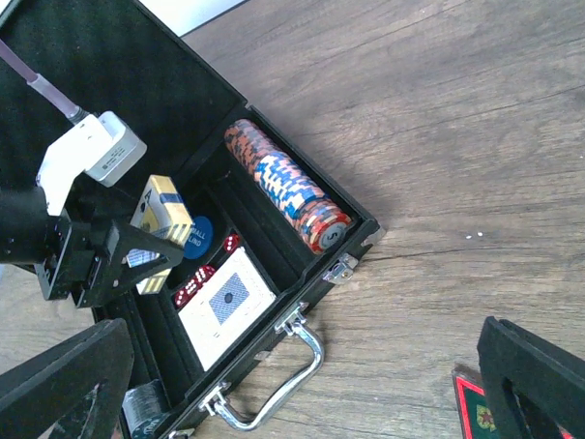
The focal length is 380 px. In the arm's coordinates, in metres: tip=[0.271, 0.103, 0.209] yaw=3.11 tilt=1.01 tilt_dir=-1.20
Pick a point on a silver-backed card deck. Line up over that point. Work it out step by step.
Silver-backed card deck: pixel (236, 296)
Going straight down, the gripper lands at: (456, 373)
Error right in the image ~ -0.168 m
Error up in the image ~ 0.064 m
Image right, in the arm's axes = (cos(yaw), sin(yaw)) = (cos(3.11), sin(3.11)) = (-1.000, 0.032)
Image up, in the arm's axes = (-sin(yaw), cos(yaw)) = (-0.032, -1.000)
Move = error right * image right + error up * image up = -0.168 * (-1.000, 0.032) + 0.064 * (-0.032, -1.000) = (0.166, -0.069) m
New position = tip + move = (0.271, 0.103) + (0.166, -0.069) = (0.437, 0.034) m
Length of the move = sqrt(0.166**2 + (-0.069)**2) = 0.180 m
Lined up to begin with (within 0.02 m)? 0.180 >= 0.02, so no
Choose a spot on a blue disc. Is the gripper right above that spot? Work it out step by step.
Blue disc: pixel (201, 231)
Going straight down, the gripper lands at: (456, 373)
Error right in the image ~ -0.236 m
Error up in the image ~ 0.143 m
Image right, in the arm's axes = (cos(yaw), sin(yaw)) = (cos(3.11), sin(3.11)) = (-1.000, 0.032)
Image up, in the arm's axes = (-sin(yaw), cos(yaw)) = (-0.032, -1.000)
Move = error right * image right + error up * image up = -0.236 * (-1.000, 0.032) + 0.143 * (-0.032, -1.000) = (0.231, -0.151) m
New position = tip + move = (0.271, 0.103) + (0.231, -0.151) = (0.502, -0.048) m
Length of the move = sqrt(0.231**2 + (-0.151)**2) = 0.276 m
Lined up (within 0.02 m)? 0.276 >= 0.02, so no
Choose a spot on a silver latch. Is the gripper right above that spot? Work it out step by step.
Silver latch: pixel (341, 270)
Going straight down, the gripper lands at: (456, 373)
Error right in the image ~ -0.065 m
Error up in the image ~ 0.071 m
Image right, in the arm's axes = (cos(yaw), sin(yaw)) = (cos(3.11), sin(3.11)) = (-1.000, 0.032)
Image up, in the arm's axes = (-sin(yaw), cos(yaw)) = (-0.032, -1.000)
Move = error right * image right + error up * image up = -0.065 * (-1.000, 0.032) + 0.071 * (-0.032, -1.000) = (0.063, -0.073) m
New position = tip + move = (0.271, 0.103) + (0.063, -0.073) = (0.334, 0.030) m
Length of the move = sqrt(0.063**2 + (-0.073)**2) = 0.096 m
Lined up (within 0.02 m)? 0.096 >= 0.02, so no
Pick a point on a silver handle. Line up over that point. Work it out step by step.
Silver handle: pixel (215, 402)
Going straight down, the gripper lands at: (456, 373)
Error right in the image ~ -0.186 m
Error up in the image ~ -0.020 m
Image right, in the arm's axes = (cos(yaw), sin(yaw)) = (cos(3.11), sin(3.11)) = (-1.000, 0.032)
Image up, in the arm's axes = (-sin(yaw), cos(yaw)) = (-0.032, -1.000)
Move = error right * image right + error up * image up = -0.186 * (-1.000, 0.032) + (-0.020) * (-0.032, -1.000) = (0.187, 0.014) m
New position = tip + move = (0.271, 0.103) + (0.187, 0.014) = (0.458, 0.117) m
Length of the move = sqrt(0.187**2 + 0.014**2) = 0.188 m
Lined up to begin with (within 0.02 m)? 0.188 >= 0.02, so no
